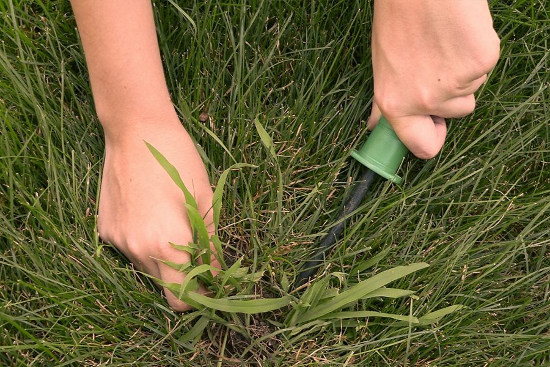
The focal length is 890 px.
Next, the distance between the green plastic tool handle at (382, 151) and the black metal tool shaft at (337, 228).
around 2.6 inches

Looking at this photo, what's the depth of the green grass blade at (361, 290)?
around 24.3 inches

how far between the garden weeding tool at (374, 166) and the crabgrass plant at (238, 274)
around 5.3 inches

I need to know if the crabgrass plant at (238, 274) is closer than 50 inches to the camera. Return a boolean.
true

